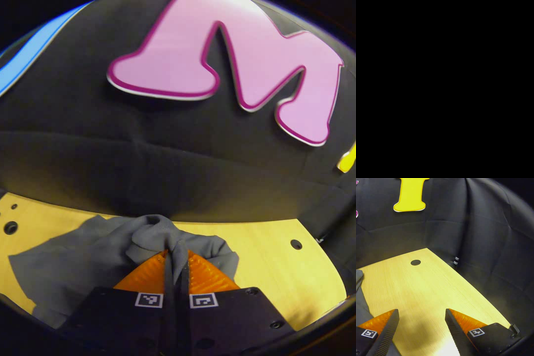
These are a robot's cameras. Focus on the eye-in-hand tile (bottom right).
depth order pixel (478, 226) vs the wooden table seen at (420, 287) - farther = Pixel (478, 226)
sensor-to-pixel (431, 239) distance = 57.4 centimeters
line length pixel (437, 221) to the wooden table seen at (420, 287) = 42.7 centimeters
pixel (438, 340) depth value = 17.2 centimeters
pixel (437, 221) vs pixel (439, 278) farther = Pixel (437, 221)
pixel (410, 332) depth = 18.2 centimeters
